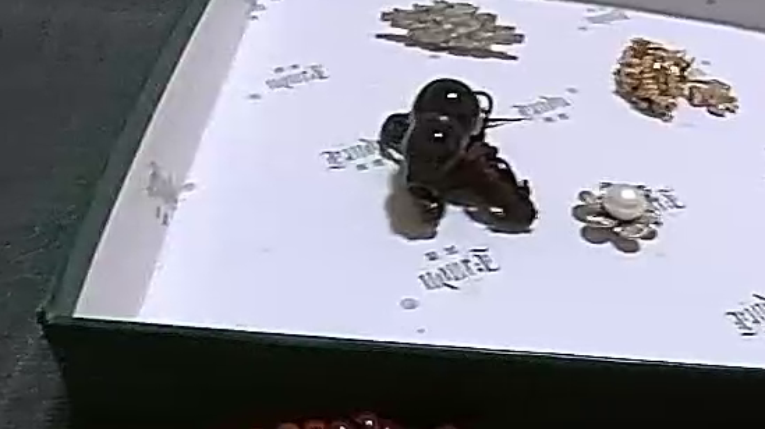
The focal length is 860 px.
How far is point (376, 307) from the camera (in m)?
0.183
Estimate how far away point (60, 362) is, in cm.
13.3
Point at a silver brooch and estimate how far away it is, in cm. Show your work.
Location: (452, 28)
Endpoints: (381, 19), (523, 35)
Span in pixels = √((523 − 381)² + (35 − 19)²) = 143 px
Real span ≈ 4.5 cm
Depth = focal length × real span ÷ span in pixels = 860 × 4.5 ÷ 143 = 27.1 cm
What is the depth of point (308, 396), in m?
0.136
